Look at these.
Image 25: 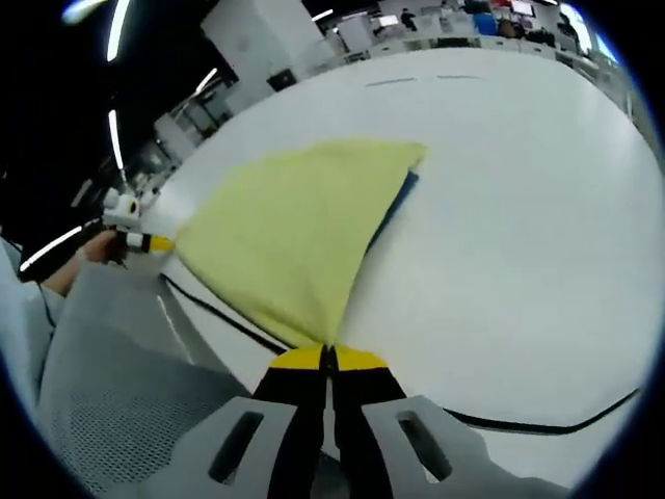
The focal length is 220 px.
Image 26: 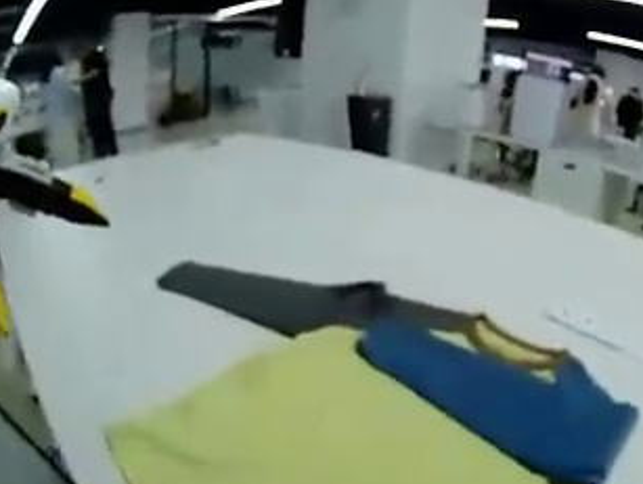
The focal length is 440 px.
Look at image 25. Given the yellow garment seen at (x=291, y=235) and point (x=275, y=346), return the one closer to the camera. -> Of point (x=275, y=346) and the yellow garment seen at (x=291, y=235), the one nearer the lens is point (x=275, y=346).
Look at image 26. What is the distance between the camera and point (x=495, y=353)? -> The estimated depth of point (x=495, y=353) from the camera is 463 mm.
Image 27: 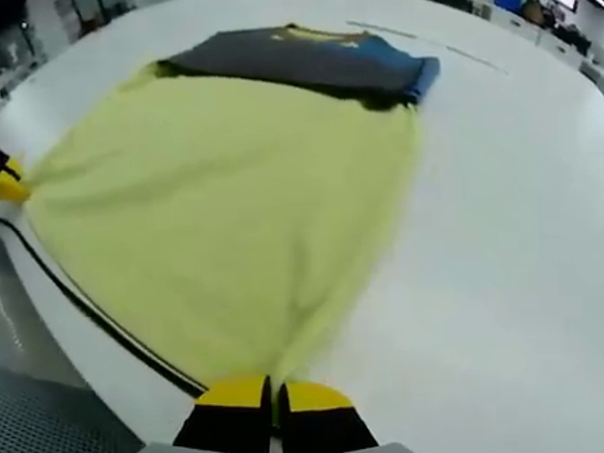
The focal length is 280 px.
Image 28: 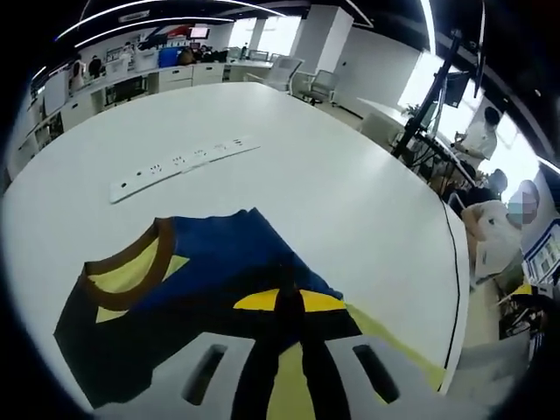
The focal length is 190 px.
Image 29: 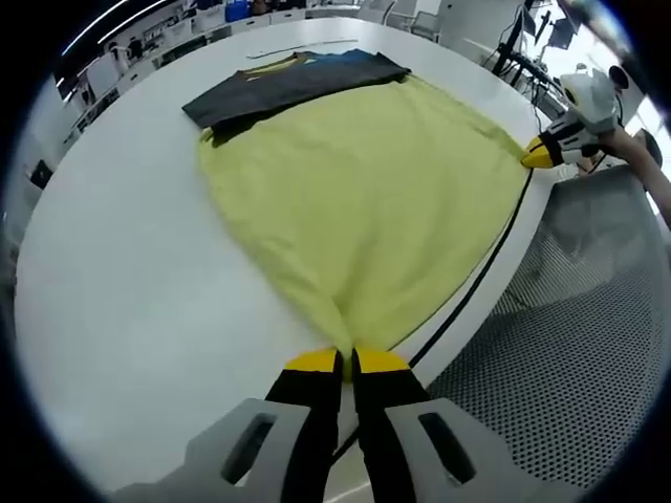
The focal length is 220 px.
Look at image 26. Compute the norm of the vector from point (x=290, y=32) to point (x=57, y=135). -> The distance of point (x=290, y=32) from point (x=57, y=135) is about 3313 mm.
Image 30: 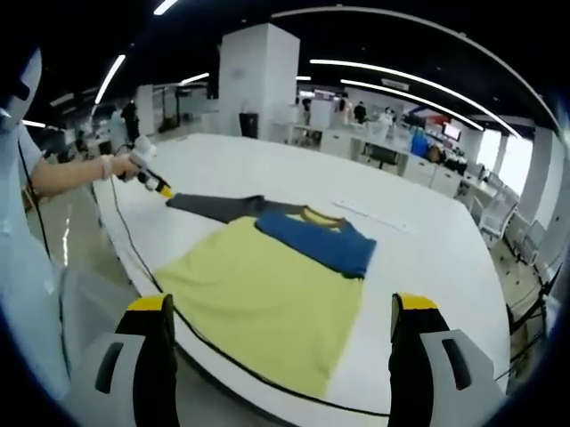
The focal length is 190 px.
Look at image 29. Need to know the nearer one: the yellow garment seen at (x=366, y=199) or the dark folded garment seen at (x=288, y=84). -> Of the yellow garment seen at (x=366, y=199) and the dark folded garment seen at (x=288, y=84), the shallower in depth is the yellow garment.
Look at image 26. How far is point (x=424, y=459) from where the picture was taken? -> In camera coordinates, point (x=424, y=459) has a depth of 327 mm.
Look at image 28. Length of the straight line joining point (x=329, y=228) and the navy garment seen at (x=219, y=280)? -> The real-world distance between point (x=329, y=228) and the navy garment seen at (x=219, y=280) is approximately 159 mm.
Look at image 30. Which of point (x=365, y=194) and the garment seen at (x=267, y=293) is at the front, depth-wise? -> Out of point (x=365, y=194) and the garment seen at (x=267, y=293), closest to the camera is the garment seen at (x=267, y=293).
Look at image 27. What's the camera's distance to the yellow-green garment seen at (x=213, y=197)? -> The yellow-green garment seen at (x=213, y=197) lies at roughly 175 mm from the camera.
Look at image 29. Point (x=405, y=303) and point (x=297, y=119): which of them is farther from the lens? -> Between point (x=405, y=303) and point (x=297, y=119), the one lying at greater depth is point (x=297, y=119).
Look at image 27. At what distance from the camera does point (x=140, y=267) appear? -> The range from the camera to point (x=140, y=267) is 149 mm.
